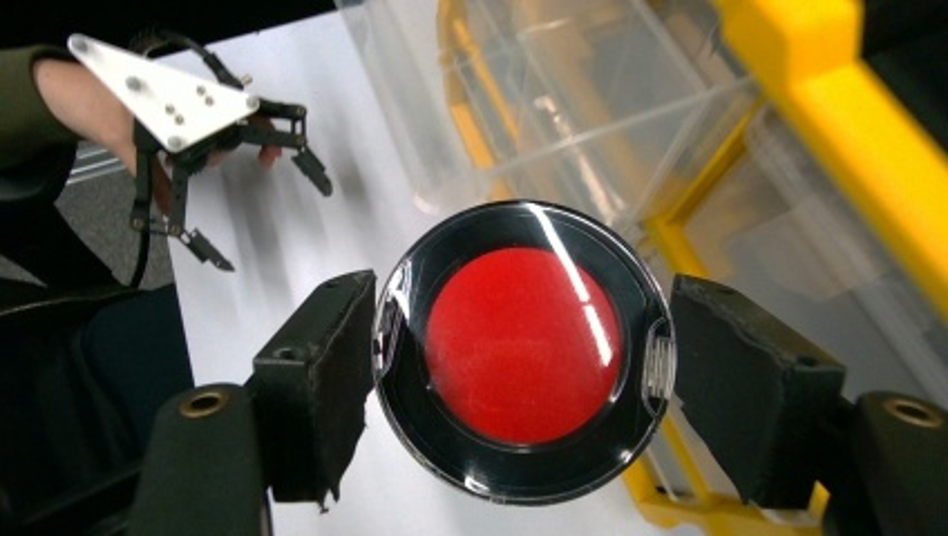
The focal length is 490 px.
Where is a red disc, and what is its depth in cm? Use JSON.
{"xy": [522, 340], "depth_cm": 8.3}
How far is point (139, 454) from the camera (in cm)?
43.5
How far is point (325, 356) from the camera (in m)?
0.07
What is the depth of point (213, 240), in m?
0.43
